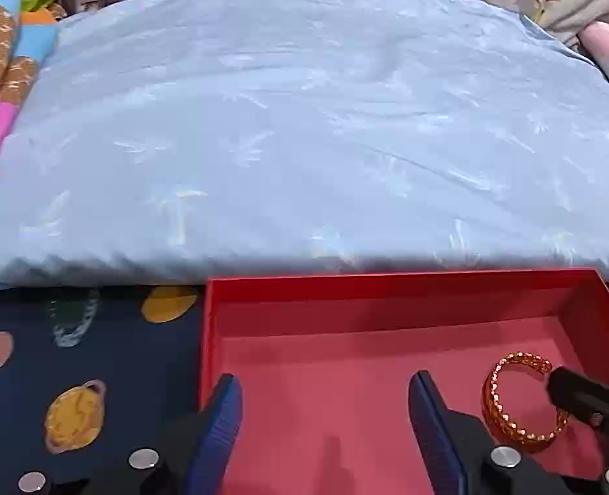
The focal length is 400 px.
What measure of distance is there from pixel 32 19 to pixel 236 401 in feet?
2.102

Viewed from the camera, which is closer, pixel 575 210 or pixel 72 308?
pixel 72 308

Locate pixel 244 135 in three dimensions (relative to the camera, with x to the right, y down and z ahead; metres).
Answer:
(-0.046, -0.087, 0.301)

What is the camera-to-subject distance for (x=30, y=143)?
10.90 inches

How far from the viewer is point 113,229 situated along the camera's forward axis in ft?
0.725

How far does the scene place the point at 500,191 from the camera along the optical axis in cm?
28.7

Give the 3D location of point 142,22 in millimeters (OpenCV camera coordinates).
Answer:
(-260, -360, 531)

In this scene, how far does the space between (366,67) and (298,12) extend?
279 mm

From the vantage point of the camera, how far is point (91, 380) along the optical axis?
0.193 metres

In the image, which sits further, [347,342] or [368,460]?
[347,342]

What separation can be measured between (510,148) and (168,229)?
1.026ft

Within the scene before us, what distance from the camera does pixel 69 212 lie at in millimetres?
227

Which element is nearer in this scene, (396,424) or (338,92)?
(396,424)

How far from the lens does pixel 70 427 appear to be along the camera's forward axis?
17.2 cm

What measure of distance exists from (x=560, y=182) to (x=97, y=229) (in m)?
0.378

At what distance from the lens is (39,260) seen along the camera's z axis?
205 mm

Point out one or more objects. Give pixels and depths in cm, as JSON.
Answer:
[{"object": "pale blue quilt", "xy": [323, 124], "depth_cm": 32.5}, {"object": "red box", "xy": [454, 354], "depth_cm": 22.0}]

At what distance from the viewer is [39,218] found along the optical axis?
0.729 ft
